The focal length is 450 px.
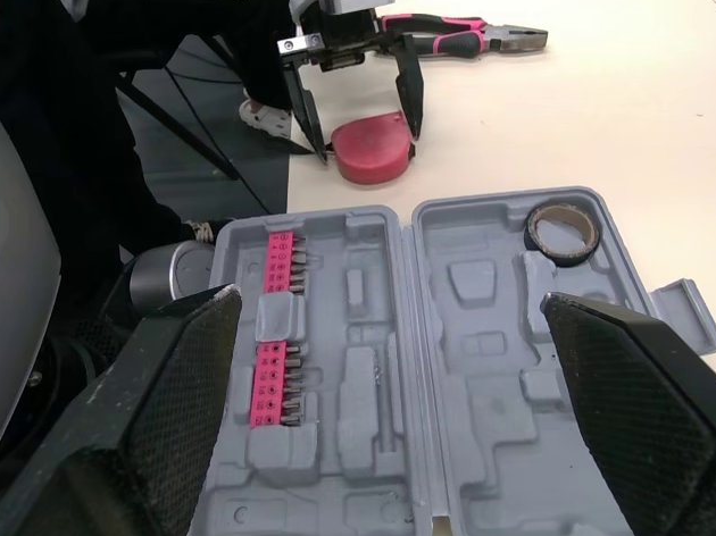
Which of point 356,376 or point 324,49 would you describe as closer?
point 356,376

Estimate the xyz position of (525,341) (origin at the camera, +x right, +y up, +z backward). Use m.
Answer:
(0.092, -0.040, -0.242)

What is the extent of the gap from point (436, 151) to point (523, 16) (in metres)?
0.202

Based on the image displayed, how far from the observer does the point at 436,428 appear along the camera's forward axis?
214 mm

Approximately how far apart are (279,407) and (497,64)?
341 millimetres

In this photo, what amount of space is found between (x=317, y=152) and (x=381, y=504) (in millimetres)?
247

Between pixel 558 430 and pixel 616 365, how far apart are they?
0.165 meters

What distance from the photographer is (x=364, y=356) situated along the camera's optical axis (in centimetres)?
23.8

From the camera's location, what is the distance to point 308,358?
0.817 feet

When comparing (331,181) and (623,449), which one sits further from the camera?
(331,181)

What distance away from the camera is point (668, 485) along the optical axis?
0.201 feet

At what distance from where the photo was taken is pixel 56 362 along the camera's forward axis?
25.4 cm

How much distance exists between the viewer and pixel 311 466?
0.700 feet

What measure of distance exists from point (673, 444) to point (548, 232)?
0.233 m

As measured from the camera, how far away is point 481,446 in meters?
0.214

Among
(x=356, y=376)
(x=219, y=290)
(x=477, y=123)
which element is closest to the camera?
(x=219, y=290)

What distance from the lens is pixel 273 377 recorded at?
0.777ft

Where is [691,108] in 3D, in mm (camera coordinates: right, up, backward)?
(257, 123, -336)

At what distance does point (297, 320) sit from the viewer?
25.6cm

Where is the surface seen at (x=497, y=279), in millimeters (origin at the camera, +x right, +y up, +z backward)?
(83, -7, -263)

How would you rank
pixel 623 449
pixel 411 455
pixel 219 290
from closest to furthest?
pixel 623 449 → pixel 219 290 → pixel 411 455

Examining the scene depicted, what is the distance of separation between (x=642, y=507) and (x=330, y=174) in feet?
0.991

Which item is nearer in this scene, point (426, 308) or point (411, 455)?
point (411, 455)
